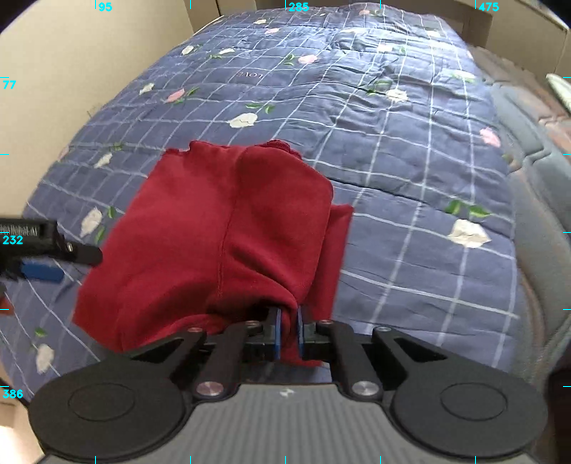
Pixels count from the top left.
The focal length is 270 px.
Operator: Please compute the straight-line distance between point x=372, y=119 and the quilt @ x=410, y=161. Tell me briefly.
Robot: The distance is about 3.8 in.
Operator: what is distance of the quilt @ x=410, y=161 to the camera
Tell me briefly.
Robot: About 11.9 in.
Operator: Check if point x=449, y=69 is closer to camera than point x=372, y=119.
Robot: nope
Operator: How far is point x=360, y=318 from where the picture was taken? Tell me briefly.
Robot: Close to 9.1 in.
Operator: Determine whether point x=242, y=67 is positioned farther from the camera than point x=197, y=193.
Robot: yep
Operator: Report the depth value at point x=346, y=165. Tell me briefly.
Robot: It's roughly 12.3 in from the lens.
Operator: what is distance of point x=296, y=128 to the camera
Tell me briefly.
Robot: It's roughly 13.8 in from the lens.
